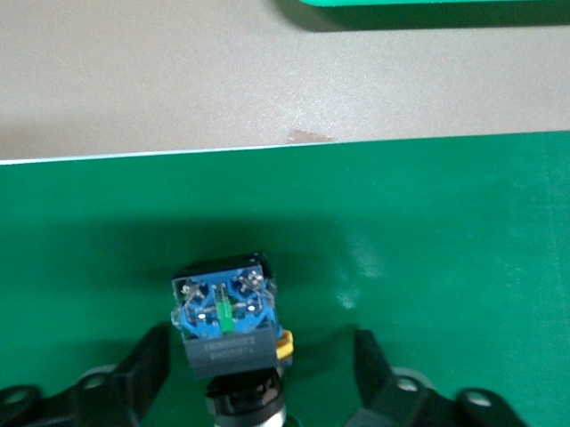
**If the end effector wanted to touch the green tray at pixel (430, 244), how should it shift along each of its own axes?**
Head 7.1 cm right, 4.9 cm up and 1.5 cm back.

